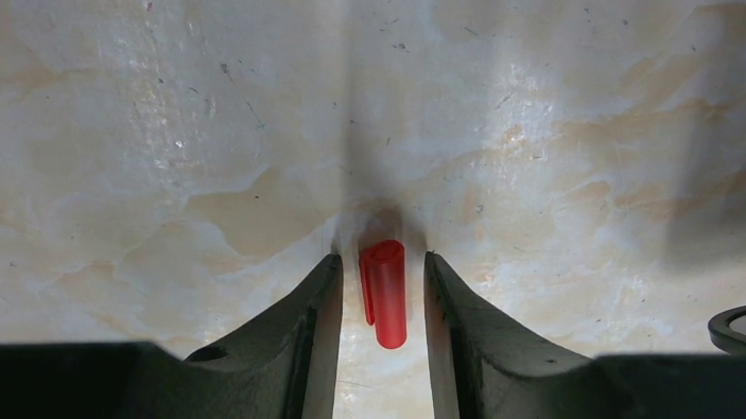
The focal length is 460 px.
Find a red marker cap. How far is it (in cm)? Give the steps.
Location: (383, 256)
Endpoints: (363, 295), (404, 293)
Apparent span = sqrt((404 - 363)^2 + (295 - 293)^2) = 41 px
Physical span: about 1.4 cm
Depth = focal length * physical span / apparent span = 460 * 1.4 / 41 = 15.7 cm
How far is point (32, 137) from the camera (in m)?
0.122
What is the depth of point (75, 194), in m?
0.132
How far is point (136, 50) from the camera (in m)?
0.113
